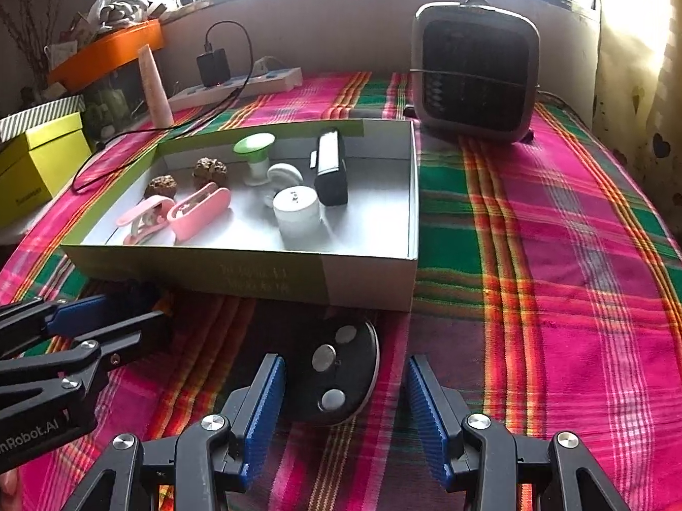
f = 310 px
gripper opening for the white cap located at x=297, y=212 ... 1 inch
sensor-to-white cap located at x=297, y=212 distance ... 7 inches
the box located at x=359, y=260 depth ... 5 inches
